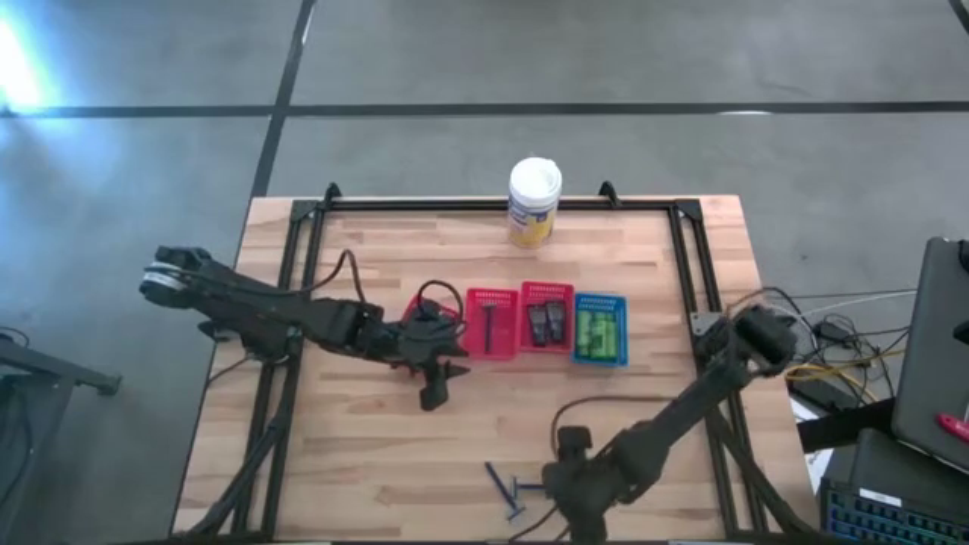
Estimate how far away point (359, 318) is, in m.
0.724
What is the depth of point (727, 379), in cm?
63.2
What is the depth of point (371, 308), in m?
0.725
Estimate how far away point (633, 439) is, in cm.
68.4
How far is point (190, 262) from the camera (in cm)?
70.1
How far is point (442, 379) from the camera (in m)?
0.768
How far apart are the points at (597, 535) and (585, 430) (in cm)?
16.8
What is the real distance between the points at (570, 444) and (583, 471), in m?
0.067
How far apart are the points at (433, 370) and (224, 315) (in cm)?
35.6
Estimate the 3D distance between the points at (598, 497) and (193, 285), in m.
0.635
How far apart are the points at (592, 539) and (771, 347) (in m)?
0.414
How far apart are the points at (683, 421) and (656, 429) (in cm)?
3.9
